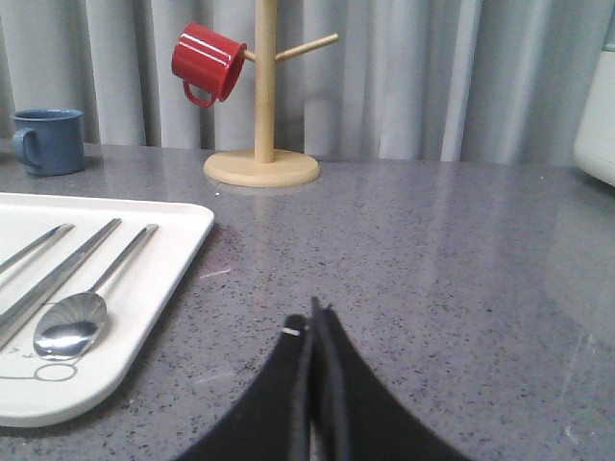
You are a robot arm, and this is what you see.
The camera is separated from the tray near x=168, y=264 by 14 inches.
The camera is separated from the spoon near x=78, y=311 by 11 inches.
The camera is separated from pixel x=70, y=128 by 22 inches.
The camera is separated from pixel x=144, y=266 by 14 inches.
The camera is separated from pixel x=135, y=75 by 27 inches.
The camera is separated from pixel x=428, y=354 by 11 inches.
